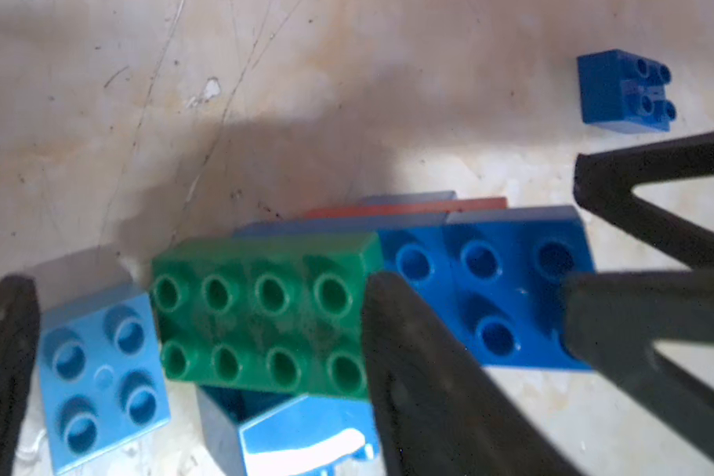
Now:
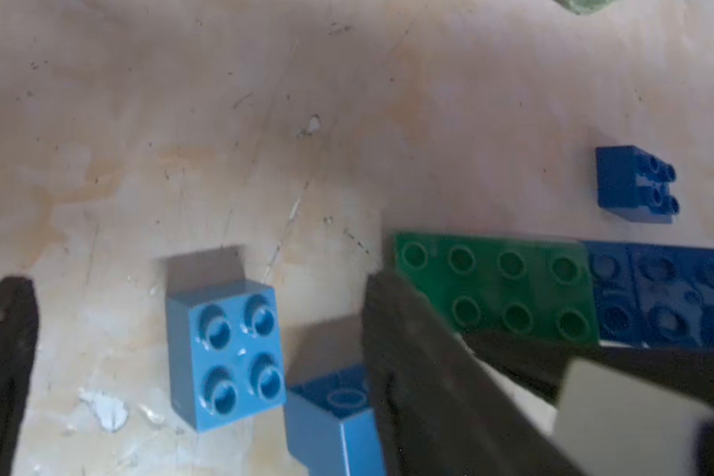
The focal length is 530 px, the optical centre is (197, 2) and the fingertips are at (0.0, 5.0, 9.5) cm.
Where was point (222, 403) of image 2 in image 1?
[80, 439]
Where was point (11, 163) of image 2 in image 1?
out of view
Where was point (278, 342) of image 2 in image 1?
[153, 356]
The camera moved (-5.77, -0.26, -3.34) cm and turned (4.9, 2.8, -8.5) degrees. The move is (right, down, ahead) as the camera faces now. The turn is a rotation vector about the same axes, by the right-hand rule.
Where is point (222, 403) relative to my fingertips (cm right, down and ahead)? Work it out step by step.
In image 1: (80, 439)
Lens distortion: small
With the camera's turn undone = (80, 439) rotated by (-4.9, -2.8, 8.5) degrees = (-31, 502)
Parallax in x = -31 - 222 = -253 px
Pixels from centre = -31 - 197 = -228 px
Depth = (focal length × move right - pixels from centre × move ahead) / parallax = (530 × (-5.77) - (-228) × (-3.34)) / (-253) = (-3058.1 - 761.52) / (-253) = -3819.62 / (-253) = 15.1 cm
Right of the camera ≈ 0.7 cm
Down from the camera ≈ 10.7 cm
Offset = (right, down, depth) - fingertips = (0.7, 10.7, 15.1) - (0.0, 5.0, 9.5) = (0.7, 5.7, 5.6) cm
Between the fingers? no
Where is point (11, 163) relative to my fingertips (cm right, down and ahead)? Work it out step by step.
In image 1: out of view, so can't triangulate
Depth by eye ≈ 16.6 cm
Right of the camera ≈ -5.9 cm
Down from the camera ≈ 4.7 cm
Offset = (right, down, depth) - fingertips = (-5.9, 4.7, 16.6) - (0.0, 5.0, 9.5) = (-5.9, -0.3, 7.1) cm
Between the fingers? no
